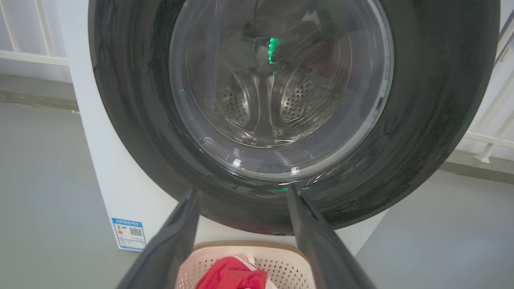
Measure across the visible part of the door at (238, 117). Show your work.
Real size ≈ 45.6 cm
Edges: (109, 117), (473, 117)
Size in pixels = 473 - 109 = 364 px
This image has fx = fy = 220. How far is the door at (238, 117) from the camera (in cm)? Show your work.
Depth = focal length * real size / size in pixels = 220 * 45.6 / 364 = 27.6 cm
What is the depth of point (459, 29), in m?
0.220
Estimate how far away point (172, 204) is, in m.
0.413
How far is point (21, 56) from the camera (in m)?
0.839
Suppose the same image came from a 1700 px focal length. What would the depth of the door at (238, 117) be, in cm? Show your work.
Depth = focal length * real size / size in pixels = 1700 * 45.6 / 364 = 213.0 cm
